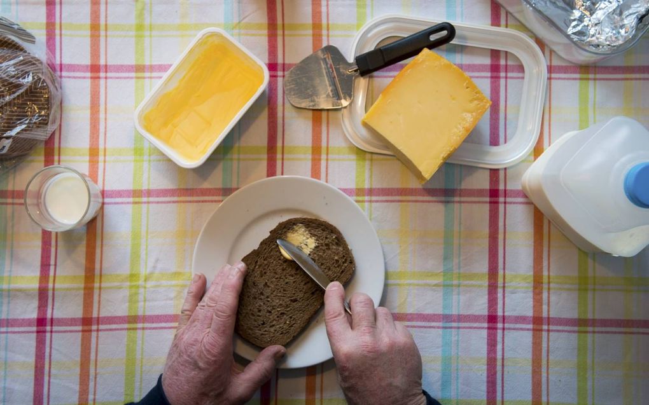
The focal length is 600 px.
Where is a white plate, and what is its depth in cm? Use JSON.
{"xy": [258, 224], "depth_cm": 69.0}
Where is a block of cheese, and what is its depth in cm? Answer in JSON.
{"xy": [426, 112], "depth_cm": 65.5}
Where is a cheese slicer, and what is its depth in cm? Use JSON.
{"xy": [340, 73], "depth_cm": 68.4}
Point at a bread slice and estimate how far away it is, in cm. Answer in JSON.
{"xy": [287, 282], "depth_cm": 66.8}
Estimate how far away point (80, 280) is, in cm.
69.4
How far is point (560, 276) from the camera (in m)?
0.700
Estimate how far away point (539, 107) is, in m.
0.695
